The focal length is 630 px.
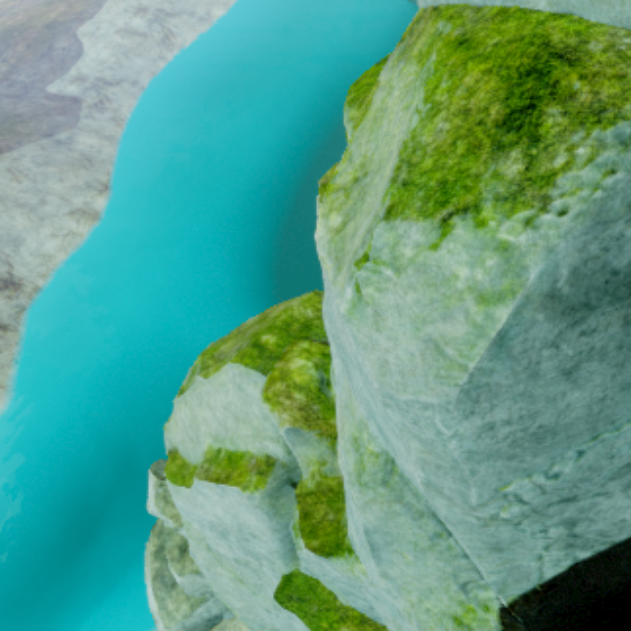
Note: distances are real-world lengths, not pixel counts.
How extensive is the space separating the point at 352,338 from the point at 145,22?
43945 mm

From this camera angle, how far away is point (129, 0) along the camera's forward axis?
41409mm

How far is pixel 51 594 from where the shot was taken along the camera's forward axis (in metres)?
21.0

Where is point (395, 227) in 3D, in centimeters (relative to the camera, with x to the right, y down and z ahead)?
(33, -39, 280)

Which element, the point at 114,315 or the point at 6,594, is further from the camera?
the point at 114,315

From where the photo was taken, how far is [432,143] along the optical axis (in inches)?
110

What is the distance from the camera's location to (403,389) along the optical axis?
3.06 meters

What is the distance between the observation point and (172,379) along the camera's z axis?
25.1 meters

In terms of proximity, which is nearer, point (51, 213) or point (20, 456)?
point (20, 456)

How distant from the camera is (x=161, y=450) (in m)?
24.2

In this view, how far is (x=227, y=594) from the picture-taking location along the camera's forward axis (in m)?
12.8

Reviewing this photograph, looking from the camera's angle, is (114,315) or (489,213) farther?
(114,315)

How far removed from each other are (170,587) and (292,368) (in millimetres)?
10676

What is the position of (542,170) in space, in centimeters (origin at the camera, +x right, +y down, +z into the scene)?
(83, -56, 253)

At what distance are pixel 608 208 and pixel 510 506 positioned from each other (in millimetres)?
2037

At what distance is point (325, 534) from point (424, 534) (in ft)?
5.58

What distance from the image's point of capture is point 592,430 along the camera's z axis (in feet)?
11.7

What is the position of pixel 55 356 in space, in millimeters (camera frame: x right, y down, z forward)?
(-10978, 1727, 24914)

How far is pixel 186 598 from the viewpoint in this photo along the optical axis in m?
15.1

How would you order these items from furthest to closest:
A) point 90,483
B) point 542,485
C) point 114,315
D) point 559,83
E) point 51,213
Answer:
point 51,213 → point 114,315 → point 90,483 → point 542,485 → point 559,83

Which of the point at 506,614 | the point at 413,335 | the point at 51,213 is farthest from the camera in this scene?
the point at 51,213

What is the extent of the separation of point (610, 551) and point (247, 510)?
655cm

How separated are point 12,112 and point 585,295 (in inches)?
1494
